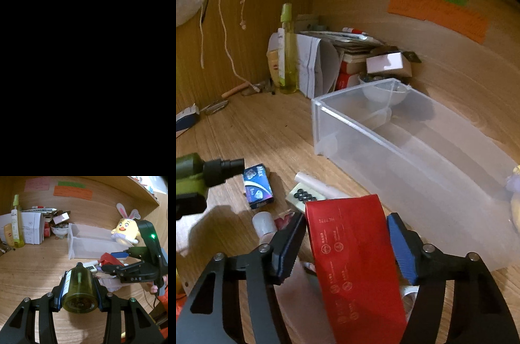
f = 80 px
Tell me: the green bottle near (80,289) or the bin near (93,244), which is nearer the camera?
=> The green bottle.
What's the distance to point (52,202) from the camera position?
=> 12.3 inches.
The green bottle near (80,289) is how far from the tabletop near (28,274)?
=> 6.9 inches.
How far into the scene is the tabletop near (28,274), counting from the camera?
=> 6.8 inches.
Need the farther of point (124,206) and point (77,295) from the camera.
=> Point (124,206).
